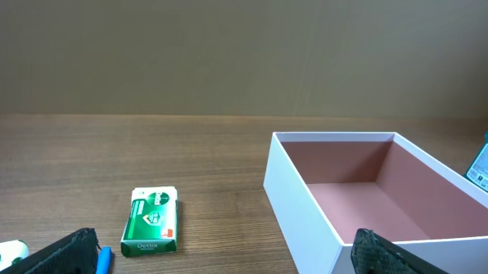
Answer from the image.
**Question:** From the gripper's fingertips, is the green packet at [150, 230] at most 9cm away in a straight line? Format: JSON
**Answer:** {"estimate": false}

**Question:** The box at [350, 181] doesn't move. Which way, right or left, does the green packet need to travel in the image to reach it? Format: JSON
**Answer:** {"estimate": "right"}

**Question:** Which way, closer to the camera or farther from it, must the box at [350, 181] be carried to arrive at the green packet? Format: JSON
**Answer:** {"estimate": "closer"}

